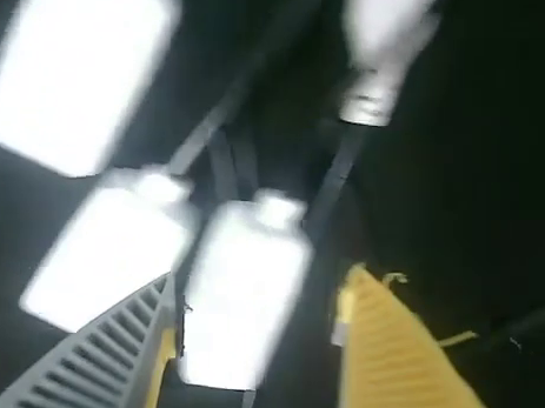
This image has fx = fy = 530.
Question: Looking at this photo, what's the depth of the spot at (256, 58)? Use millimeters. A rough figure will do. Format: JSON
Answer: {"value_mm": 147}

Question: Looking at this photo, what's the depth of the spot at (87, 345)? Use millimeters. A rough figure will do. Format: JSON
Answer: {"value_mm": 98}

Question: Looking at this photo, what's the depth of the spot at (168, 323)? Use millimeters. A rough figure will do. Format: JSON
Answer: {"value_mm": 112}

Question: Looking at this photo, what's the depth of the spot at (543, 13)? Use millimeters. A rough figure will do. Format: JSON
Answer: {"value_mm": 151}

